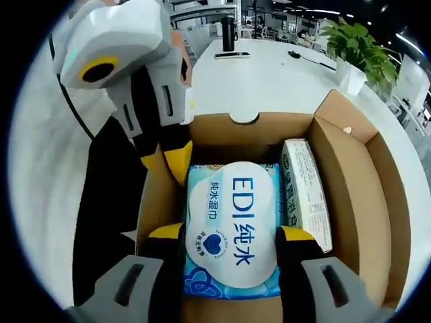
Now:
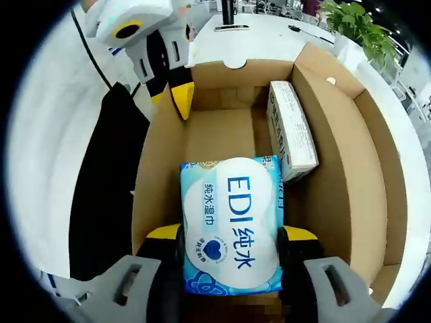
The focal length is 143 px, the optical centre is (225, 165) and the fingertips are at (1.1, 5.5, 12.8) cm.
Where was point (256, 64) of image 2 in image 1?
[269, 119]
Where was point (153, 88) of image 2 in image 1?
[142, 147]
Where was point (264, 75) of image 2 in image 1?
[278, 131]
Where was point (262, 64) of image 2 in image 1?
[276, 118]
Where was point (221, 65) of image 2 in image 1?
[227, 119]
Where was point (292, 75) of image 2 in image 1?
[310, 130]
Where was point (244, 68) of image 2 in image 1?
[255, 124]
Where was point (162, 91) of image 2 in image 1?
[153, 153]
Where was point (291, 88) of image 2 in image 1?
[308, 149]
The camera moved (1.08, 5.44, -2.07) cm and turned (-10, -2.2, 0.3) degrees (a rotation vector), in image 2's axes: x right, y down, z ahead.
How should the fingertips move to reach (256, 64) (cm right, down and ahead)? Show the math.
Match in image 1: (269, 119)
Lens distortion: too large to triangulate
Estimated depth ≈ 13.6 cm
Right of the camera ≈ 3.7 cm
Down from the camera ≈ -11.9 cm
Offset = (right, down, depth) - fingertips = (3.7, -11.9, 13.6) - (1.1, 5.5, 12.8) = (2.6, -17.4, 0.8) cm
Between the fingers? no
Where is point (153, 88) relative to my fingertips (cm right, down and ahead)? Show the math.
Match in image 1: (142, 147)
Lens distortion: too large to triangulate
Estimated depth ≈ 13.5 cm
Right of the camera ≈ -8.4 cm
Down from the camera ≈ -9.0 cm
Offset = (right, down, depth) - fingertips = (-8.4, -9.0, 13.5) - (1.1, 5.5, 12.8) = (-9.5, -14.5, 0.7) cm
Between the fingers? no
